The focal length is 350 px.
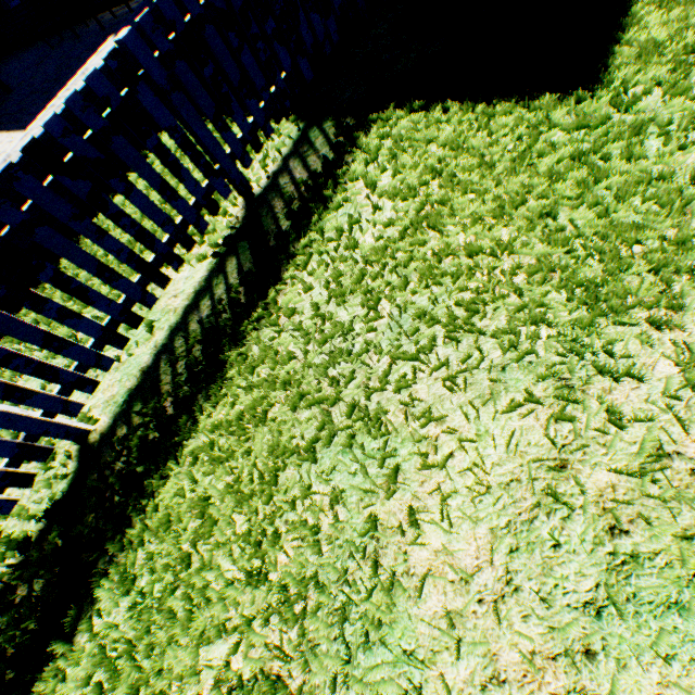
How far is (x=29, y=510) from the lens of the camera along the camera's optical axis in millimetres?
2803

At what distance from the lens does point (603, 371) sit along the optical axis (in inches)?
65.2

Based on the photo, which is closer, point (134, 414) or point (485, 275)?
point (485, 275)

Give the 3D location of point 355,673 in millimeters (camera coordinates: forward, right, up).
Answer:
(1568, 37, -1473)

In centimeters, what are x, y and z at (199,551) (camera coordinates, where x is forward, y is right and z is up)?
(209, -89, -123)

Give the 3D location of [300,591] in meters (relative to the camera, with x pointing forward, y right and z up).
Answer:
(1.75, -0.24, -1.23)

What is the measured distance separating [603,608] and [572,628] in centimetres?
15

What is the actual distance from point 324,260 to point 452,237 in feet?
3.18

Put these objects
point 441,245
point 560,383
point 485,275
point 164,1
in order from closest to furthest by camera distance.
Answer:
point 560,383, point 485,275, point 441,245, point 164,1

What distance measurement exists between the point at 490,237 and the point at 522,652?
208cm

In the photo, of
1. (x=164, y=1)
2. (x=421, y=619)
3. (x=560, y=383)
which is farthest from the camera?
(x=164, y=1)

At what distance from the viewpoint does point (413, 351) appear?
2.12m

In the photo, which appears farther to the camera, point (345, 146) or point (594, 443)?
point (345, 146)

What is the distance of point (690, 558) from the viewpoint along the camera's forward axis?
4.21ft

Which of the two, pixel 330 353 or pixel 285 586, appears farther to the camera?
pixel 330 353

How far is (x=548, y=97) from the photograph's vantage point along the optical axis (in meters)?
2.43

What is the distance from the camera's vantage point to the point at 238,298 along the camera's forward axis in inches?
113

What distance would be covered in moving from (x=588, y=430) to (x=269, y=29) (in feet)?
13.3

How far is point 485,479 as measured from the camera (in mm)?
1646

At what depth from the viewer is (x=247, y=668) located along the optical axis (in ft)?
5.45

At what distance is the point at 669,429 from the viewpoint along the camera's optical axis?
4.94 ft

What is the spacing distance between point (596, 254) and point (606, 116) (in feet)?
3.69

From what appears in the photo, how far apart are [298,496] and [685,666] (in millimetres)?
1672
